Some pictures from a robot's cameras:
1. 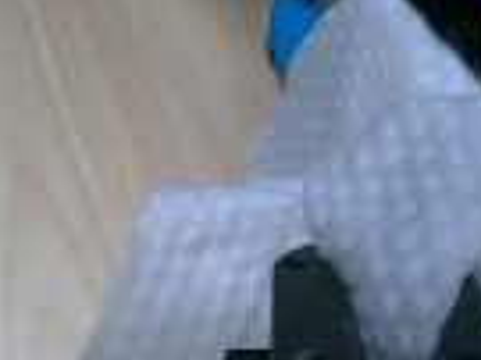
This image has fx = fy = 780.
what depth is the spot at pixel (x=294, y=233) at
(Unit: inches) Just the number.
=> 4.0
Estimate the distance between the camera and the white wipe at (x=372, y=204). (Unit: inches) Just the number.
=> 3.5
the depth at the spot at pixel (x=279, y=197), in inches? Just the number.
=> 4.2
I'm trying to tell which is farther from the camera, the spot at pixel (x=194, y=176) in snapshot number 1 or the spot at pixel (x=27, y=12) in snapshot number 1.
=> spot at pixel (x=27, y=12) in snapshot number 1
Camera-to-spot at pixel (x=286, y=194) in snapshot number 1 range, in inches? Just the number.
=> 4.2
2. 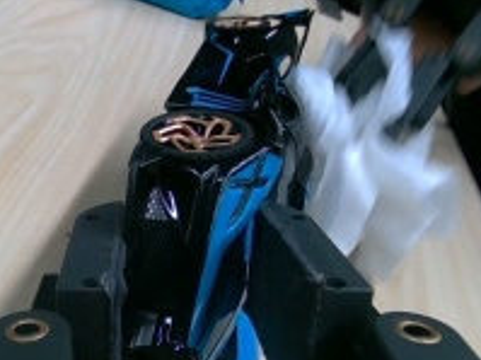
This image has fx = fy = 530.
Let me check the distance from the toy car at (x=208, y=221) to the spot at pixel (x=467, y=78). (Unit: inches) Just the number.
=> 5.8
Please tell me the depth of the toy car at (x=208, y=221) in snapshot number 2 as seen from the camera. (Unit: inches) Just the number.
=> 3.4
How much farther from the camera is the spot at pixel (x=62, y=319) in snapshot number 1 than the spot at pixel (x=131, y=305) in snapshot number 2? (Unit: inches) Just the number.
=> 2.9
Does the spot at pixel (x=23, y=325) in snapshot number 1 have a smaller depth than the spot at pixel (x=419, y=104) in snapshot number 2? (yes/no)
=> Yes.
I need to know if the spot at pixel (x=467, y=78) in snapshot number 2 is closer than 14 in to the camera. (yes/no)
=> Yes.
